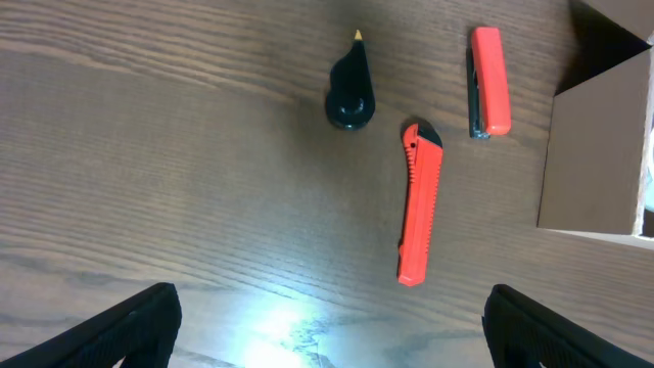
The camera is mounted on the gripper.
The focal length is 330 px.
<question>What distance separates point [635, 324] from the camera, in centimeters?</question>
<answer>31.5</answer>
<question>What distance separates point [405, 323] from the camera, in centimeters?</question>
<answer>30.8</answer>
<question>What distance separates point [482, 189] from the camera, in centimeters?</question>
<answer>32.1</answer>
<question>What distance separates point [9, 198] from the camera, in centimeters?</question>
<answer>30.5</answer>
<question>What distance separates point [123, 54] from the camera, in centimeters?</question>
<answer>32.0</answer>
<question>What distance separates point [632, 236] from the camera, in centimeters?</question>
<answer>23.1</answer>
